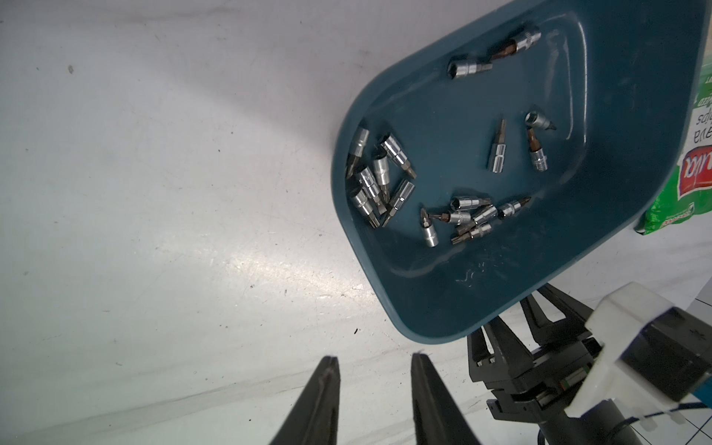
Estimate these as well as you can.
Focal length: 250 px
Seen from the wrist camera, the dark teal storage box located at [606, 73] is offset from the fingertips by 19 centimetres right.
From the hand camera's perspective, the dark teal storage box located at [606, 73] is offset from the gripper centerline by 10 centimetres up.
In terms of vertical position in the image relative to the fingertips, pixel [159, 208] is further up.
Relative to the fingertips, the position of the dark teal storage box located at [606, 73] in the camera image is higher.
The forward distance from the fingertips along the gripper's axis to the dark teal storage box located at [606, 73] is 16 centimetres.
